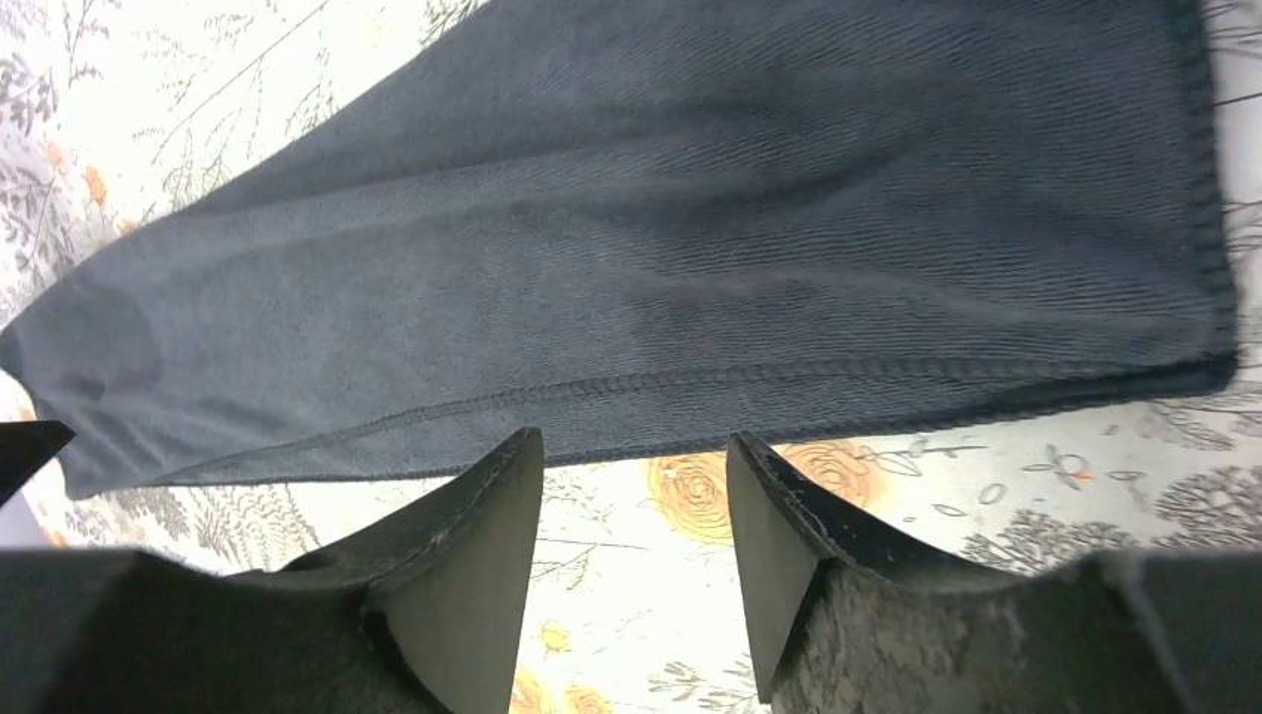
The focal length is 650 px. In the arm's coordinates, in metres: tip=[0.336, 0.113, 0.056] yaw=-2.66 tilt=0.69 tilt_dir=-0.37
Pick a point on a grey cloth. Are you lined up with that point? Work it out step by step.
Grey cloth: pixel (676, 222)
Spot straight below the gripper: (722, 362)
Error right in the image ≈ -0.015 m
Error up in the image ≈ 0.041 m
Image right, in the arm's axes = (cos(yaw), sin(yaw)) = (cos(-2.66), sin(-2.66)) = (-0.886, -0.463)
Image up, in the arm's axes = (-sin(yaw), cos(yaw)) = (0.463, -0.886)
Move = error right * image right + error up * image up = -0.015 * (-0.886, -0.463) + 0.041 * (0.463, -0.886) = (0.032, -0.029) m
Goal = tip + move = (0.336, 0.113) + (0.032, -0.029) = (0.368, 0.084) m
Length of the move = sqrt(0.032^2 + (-0.029)^2) = 0.043 m
Lined up (within 0.02 m)? 0.043 >= 0.02, so no
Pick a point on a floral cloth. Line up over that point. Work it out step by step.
Floral cloth: pixel (159, 89)
Spot straight below the gripper: (722, 362)
Error right in the image ≈ -0.276 m
Error up in the image ≈ 0.079 m
Image right, in the arm's axes = (cos(yaw), sin(yaw)) = (cos(-2.66), sin(-2.66)) = (-0.886, -0.463)
Image up, in the arm's axes = (-sin(yaw), cos(yaw)) = (0.463, -0.886)
Move = error right * image right + error up * image up = -0.276 * (-0.886, -0.463) + 0.079 * (0.463, -0.886) = (0.281, 0.058) m
Goal = tip + move = (0.336, 0.113) + (0.281, 0.058) = (0.617, 0.171) m
Length of the move = sqrt(0.281^2 + 0.058^2) = 0.287 m
Lined up already (within 0.02 m)? 0.287 >= 0.02, so no
